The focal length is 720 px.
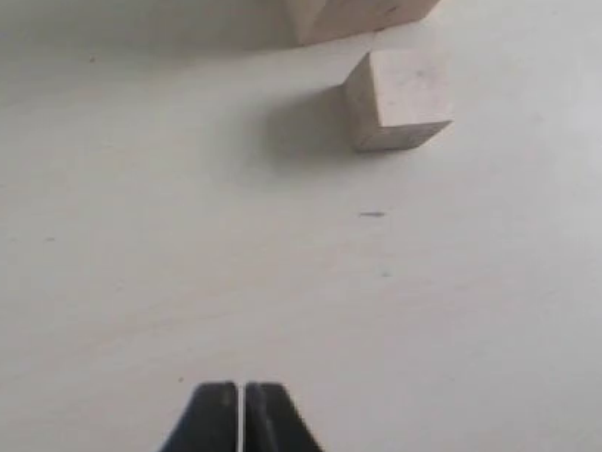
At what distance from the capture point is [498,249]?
398mm

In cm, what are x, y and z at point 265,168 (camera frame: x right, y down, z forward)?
(-1.8, -3.0, 37.6)

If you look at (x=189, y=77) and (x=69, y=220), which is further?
(x=189, y=77)

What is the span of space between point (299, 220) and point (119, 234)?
0.300 feet

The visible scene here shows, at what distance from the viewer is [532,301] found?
39.6 cm

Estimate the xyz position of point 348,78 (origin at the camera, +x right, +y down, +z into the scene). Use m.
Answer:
(0.025, -0.078, 0.392)

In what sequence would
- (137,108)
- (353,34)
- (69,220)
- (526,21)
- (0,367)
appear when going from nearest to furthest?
(0,367), (69,220), (137,108), (353,34), (526,21)

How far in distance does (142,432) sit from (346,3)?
22.8 centimetres

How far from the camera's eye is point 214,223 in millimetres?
361

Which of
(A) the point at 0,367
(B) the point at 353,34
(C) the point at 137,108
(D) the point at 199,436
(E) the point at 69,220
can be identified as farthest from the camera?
(B) the point at 353,34

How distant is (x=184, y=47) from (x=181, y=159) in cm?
6.2

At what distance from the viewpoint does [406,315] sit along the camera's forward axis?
0.38 meters

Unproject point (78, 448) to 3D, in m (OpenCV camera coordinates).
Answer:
(-0.100, 0.100, 0.319)

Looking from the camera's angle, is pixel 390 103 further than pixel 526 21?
No

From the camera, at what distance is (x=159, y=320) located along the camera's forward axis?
13.47 inches

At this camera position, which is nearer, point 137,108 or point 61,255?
point 61,255

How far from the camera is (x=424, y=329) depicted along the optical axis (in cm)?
37.6

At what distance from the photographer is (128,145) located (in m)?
0.36

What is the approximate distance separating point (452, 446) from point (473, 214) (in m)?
0.12

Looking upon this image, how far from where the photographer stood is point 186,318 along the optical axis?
0.35 meters

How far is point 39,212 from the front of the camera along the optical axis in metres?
0.34

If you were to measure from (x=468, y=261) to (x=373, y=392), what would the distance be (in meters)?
0.09

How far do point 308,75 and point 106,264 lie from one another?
14.9 cm
